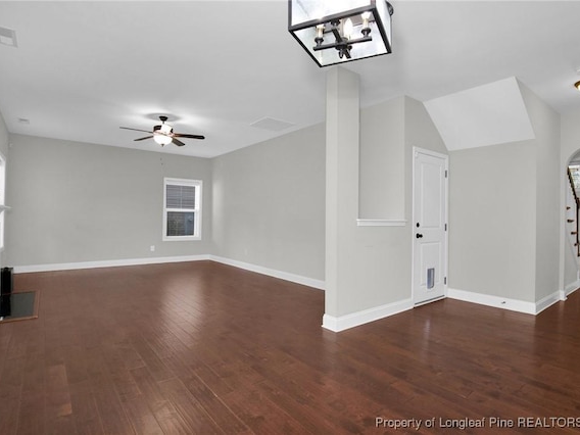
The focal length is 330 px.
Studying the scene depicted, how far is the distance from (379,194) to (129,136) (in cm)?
505

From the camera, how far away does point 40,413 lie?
198 cm

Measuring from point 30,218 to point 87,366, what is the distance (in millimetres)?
5499

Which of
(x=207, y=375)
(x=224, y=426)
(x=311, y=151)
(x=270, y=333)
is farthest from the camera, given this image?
(x=311, y=151)

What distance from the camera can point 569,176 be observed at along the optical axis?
15.7 feet

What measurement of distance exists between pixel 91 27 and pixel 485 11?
10.3 feet

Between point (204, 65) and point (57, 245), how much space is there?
18.5 feet

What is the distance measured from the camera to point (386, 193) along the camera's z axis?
166 inches

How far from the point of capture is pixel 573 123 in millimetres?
4496

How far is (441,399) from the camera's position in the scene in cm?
208

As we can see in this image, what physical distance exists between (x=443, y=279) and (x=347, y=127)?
2730 mm

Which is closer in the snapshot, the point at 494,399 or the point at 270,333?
the point at 494,399

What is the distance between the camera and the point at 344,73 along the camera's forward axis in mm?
3411

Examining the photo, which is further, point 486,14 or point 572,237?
point 572,237

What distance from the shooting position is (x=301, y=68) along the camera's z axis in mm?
3457

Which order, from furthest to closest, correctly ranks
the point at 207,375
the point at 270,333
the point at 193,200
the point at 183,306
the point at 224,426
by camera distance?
the point at 193,200, the point at 183,306, the point at 270,333, the point at 207,375, the point at 224,426

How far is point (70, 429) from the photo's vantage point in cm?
182

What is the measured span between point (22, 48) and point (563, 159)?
6.64 m

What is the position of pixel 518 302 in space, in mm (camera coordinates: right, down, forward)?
(2854, 1066, 4013)

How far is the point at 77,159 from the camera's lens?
7114 millimetres

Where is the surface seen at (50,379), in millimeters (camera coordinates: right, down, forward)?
(-1703, 1153, 2384)

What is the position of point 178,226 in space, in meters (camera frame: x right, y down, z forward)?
(-2.87, 0.22, 8.52)

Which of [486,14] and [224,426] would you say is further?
[486,14]
